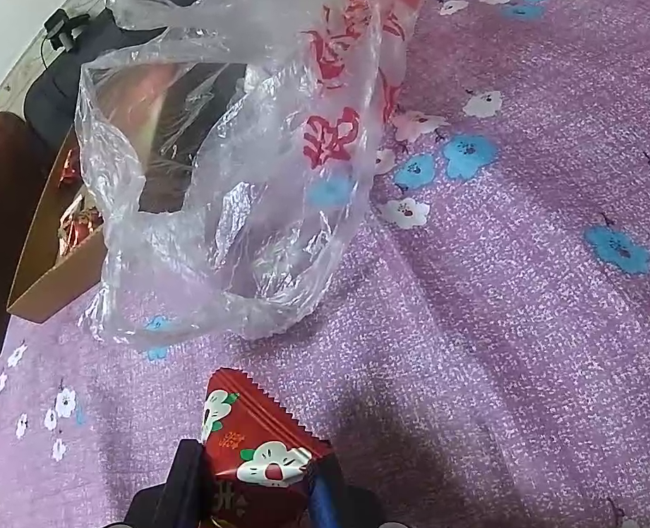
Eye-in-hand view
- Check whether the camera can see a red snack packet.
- Yep.
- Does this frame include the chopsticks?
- Nope.
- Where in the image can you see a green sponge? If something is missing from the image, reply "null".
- null
